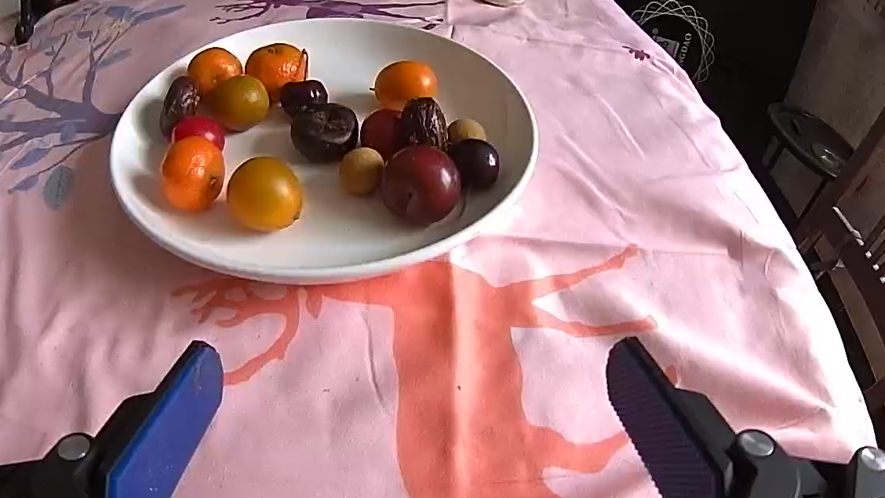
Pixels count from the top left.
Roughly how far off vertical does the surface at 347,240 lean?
87°

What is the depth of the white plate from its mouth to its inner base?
0.03m

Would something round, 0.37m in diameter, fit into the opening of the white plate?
no

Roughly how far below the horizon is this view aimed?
50°

